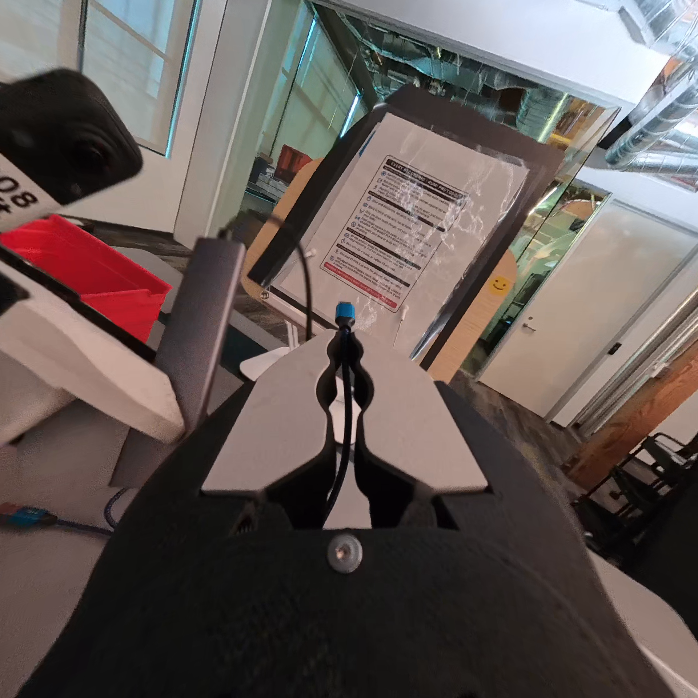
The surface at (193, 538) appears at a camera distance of 6 cm.
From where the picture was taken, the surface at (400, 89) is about 49 cm away.
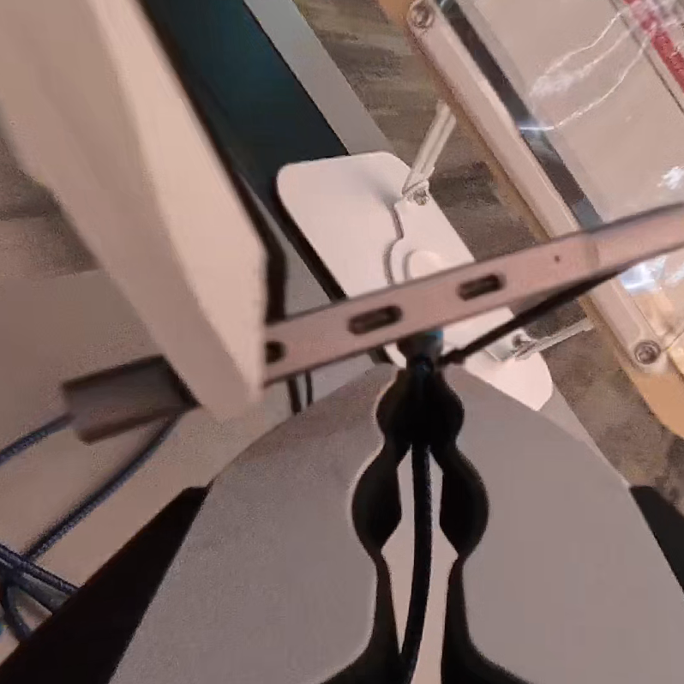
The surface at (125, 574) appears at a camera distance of 8 cm.
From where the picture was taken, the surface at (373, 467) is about 10 cm away.
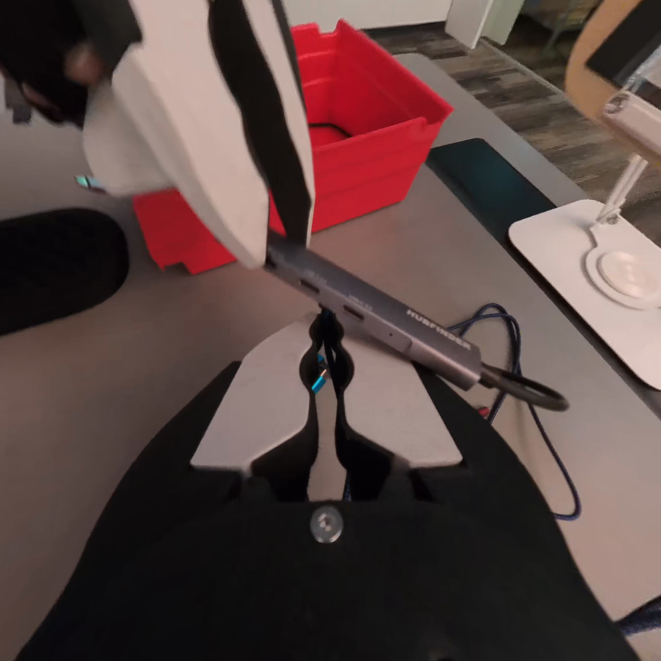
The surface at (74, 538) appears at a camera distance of 18 cm.
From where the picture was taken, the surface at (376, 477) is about 7 cm away.
